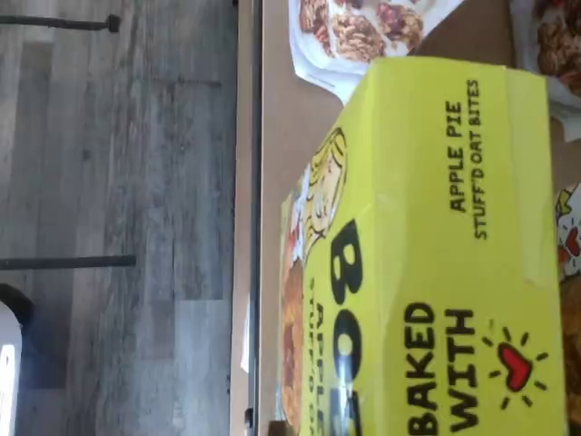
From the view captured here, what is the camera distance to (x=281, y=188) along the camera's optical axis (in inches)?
11.34

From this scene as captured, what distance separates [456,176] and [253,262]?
0.607 feet

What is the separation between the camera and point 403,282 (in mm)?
127

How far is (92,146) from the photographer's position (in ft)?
3.33

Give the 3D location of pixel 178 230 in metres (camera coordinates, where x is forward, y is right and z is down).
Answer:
(1.004, -0.220, 0.004)

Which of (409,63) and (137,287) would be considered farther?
(137,287)

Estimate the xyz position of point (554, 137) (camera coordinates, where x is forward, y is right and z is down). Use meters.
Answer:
(0.321, 0.149, -0.052)

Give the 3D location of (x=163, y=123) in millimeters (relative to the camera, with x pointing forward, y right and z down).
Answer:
(1046, -256, -200)

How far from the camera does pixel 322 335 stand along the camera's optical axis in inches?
6.43

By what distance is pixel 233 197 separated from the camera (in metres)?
1.03

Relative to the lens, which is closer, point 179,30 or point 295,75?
point 295,75

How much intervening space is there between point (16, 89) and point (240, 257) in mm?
531

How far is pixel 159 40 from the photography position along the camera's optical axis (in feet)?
3.56

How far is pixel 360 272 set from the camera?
0.14 metres

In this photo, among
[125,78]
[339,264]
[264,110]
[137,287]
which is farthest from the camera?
[125,78]

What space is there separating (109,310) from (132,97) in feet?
1.32

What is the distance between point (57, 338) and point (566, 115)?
871 mm

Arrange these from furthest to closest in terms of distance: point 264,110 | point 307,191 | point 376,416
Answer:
point 264,110
point 307,191
point 376,416

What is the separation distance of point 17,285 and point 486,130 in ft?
3.19

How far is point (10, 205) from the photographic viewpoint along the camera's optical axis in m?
0.97

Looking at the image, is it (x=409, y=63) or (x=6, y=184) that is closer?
(x=409, y=63)

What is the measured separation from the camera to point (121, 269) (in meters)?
0.97
